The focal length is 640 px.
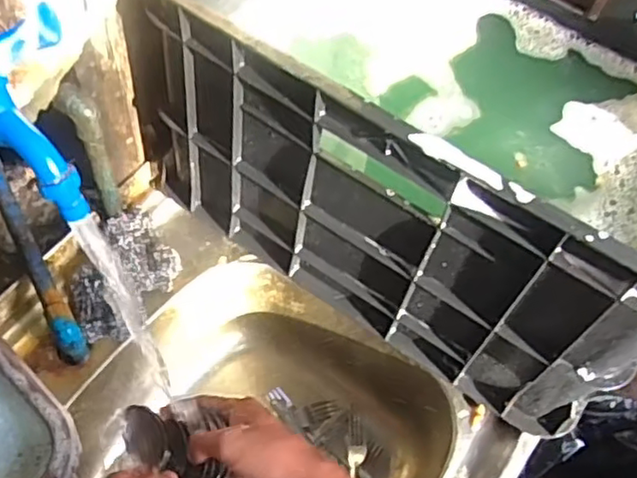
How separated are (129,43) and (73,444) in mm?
390

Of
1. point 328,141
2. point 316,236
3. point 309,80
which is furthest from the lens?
point 316,236

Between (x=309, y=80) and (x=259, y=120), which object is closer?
(x=309, y=80)

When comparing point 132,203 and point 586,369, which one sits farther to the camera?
point 132,203

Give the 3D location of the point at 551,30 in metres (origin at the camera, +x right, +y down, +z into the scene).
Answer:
(0.236, -0.207, 0.709)

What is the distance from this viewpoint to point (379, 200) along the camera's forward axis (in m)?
0.535

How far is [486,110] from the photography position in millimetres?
647

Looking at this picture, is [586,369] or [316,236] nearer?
[586,369]

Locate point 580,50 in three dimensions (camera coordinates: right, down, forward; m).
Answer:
(0.262, -0.184, 0.699)

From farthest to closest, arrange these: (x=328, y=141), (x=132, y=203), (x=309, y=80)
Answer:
1. (x=132, y=203)
2. (x=328, y=141)
3. (x=309, y=80)

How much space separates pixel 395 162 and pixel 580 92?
0.281m

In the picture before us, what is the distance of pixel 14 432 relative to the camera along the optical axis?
41.9 centimetres

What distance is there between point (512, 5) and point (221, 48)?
357mm

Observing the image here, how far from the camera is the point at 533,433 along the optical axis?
61.4 cm

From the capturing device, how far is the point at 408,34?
700 millimetres

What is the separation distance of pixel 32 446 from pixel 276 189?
30.5 centimetres

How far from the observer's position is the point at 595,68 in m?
0.690

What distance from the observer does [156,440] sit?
0.554 meters

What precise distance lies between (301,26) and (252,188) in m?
0.176

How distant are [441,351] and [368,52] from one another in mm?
304

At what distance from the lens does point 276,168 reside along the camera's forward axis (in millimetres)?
585

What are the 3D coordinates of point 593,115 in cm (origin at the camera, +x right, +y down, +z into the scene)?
(26.0, -11.3, 65.1)

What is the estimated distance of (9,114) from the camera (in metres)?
0.351
